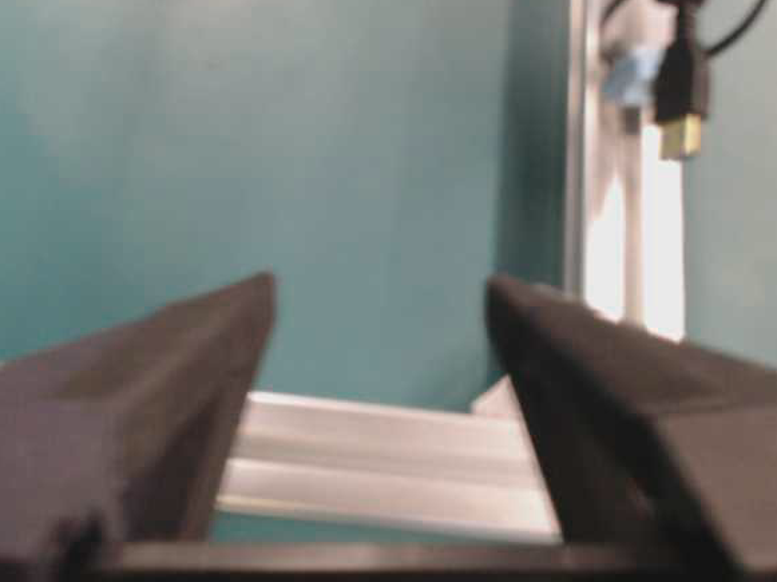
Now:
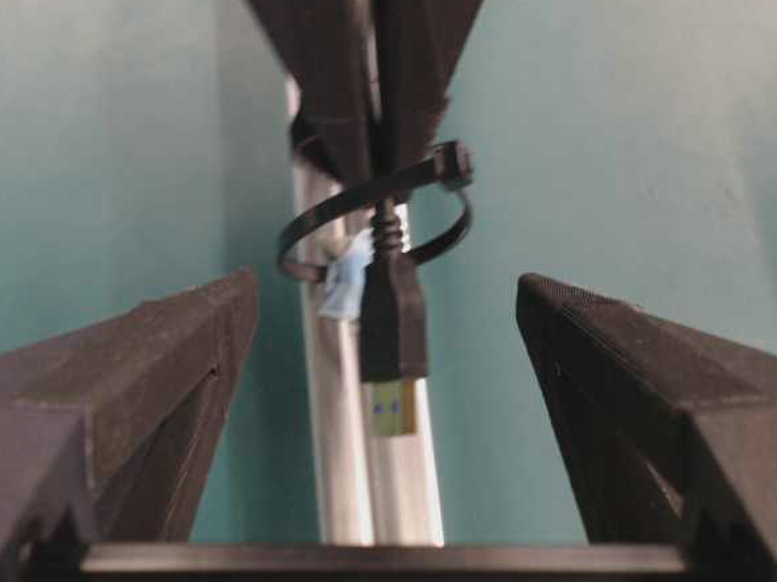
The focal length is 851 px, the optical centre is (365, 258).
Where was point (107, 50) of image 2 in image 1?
out of view
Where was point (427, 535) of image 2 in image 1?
[663, 263]
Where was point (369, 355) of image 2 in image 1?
[660, 96]
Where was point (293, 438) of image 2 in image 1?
[540, 205]
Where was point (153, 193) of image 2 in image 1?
[450, 10]
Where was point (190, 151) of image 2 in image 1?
out of view
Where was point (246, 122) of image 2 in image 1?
out of view
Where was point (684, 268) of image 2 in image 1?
out of view
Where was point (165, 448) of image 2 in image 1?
on the gripper
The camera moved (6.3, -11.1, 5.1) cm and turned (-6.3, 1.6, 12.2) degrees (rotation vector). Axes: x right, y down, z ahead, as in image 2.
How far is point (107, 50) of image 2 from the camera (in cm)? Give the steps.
In image 1: out of view, so can't triangulate
Depth ≈ 26.6 cm
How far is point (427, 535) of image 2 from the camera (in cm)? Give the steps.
In image 1: (663, 263)
Lens distortion: small
Corrected for the turn = (663, 263) rotated by (6.3, -1.6, -12.2) degrees = (624, 109)
Parallax in y = 109 - 535 = -426 px
Pixels from centre = 109 - 258 = -149 px
Depth = (focal length · move down - pixels from centre · move ahead) / parallax = (851 · (-11.1) - (-149) · 5.1) / (-426) = (-9446.1 - (-759.9)) / (-426) = -8686.2 / (-426) = 20.4 cm
